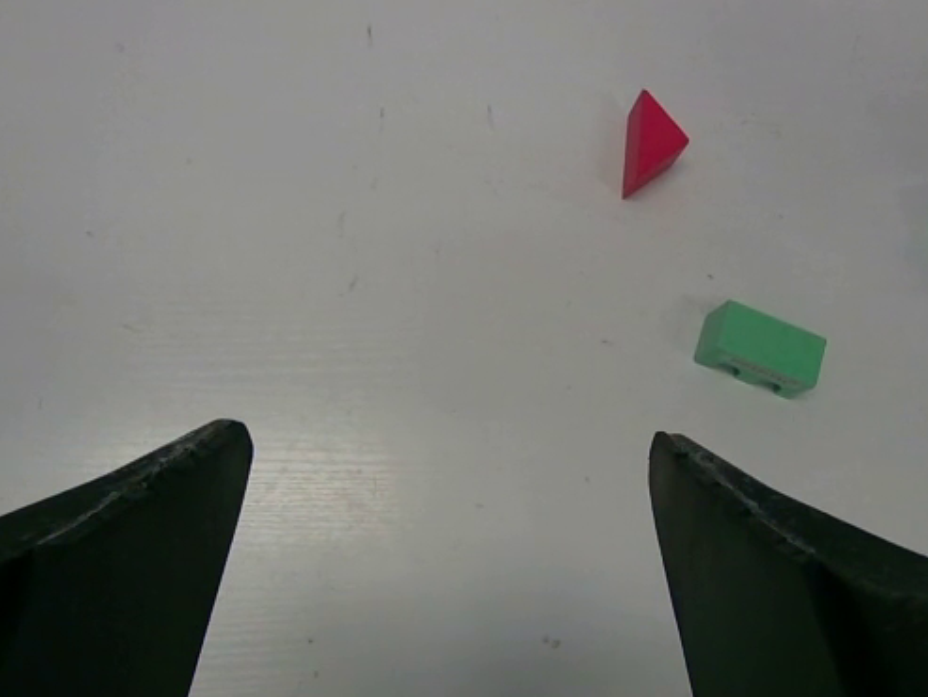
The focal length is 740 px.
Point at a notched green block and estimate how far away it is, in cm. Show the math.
Position in the image: (772, 355)
Edges: (702, 326), (819, 373)
Span in pixels = sqrt((819 - 702)^2 + (373 - 326)^2) = 126 px
Physical span ≈ 6.5 cm
Depth = focal length * physical span / span in pixels = 740 * 6.5 / 126 = 38.2 cm
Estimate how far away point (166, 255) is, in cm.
38.9
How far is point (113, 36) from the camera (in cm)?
41.6
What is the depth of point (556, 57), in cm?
45.3
